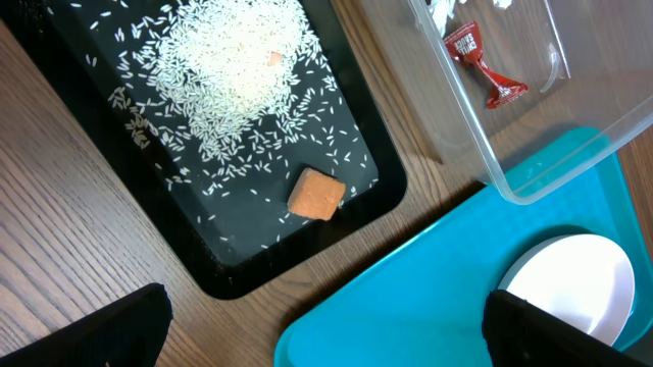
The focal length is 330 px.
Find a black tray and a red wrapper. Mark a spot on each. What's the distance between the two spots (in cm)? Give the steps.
Black tray: at (232, 254), depth ≈ 29.3 cm
Red wrapper: at (463, 42), depth ≈ 27.8 cm
Offset in the image plane ≈ 27.0 cm
Depth offset = 29.3 − 27.8 = 1.5 cm
Distance = √(offset in the image plane² + depth offset²) = √(27.0² + 1.5²) = 27.0 cm
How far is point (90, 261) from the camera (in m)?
0.271
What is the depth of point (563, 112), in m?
0.338
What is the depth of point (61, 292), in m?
0.271
